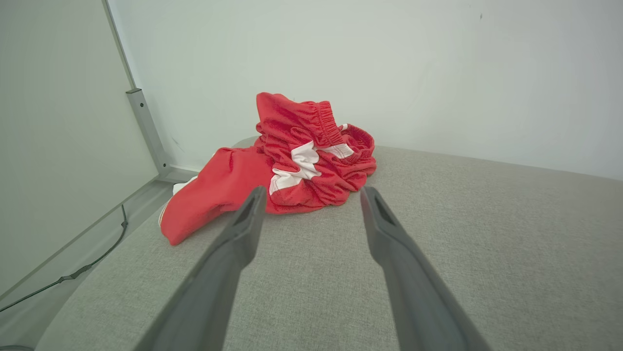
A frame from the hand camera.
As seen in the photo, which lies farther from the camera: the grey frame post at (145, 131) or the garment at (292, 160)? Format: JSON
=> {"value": "grey frame post"}
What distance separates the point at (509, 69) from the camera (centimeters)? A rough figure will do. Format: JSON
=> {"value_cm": 48}
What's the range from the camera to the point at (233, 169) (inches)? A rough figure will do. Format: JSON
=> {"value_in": 11}
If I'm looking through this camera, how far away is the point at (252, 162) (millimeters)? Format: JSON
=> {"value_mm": 288}
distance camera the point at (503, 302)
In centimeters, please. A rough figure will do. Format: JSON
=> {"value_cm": 20}
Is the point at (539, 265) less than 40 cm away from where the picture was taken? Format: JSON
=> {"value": true}
